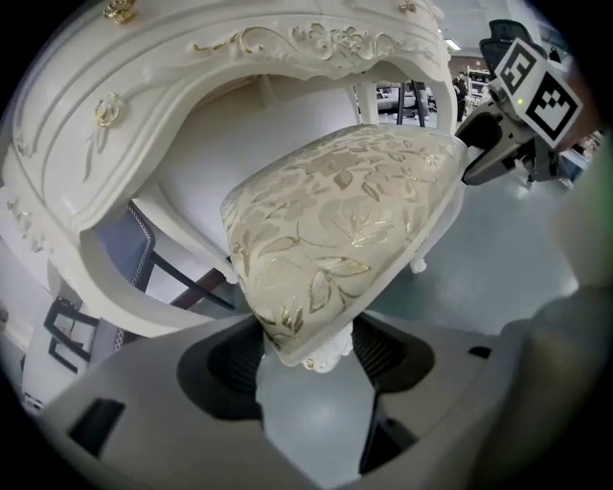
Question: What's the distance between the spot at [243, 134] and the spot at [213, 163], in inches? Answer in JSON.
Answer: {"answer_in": 5.6}

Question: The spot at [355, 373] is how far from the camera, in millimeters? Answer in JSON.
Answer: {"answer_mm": 277}

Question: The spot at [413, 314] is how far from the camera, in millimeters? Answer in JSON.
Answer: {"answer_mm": 317}

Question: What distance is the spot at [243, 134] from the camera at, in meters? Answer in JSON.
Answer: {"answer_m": 0.400}

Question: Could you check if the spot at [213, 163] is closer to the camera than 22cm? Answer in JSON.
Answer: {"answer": false}

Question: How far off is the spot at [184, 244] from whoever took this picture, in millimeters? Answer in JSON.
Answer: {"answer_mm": 396}

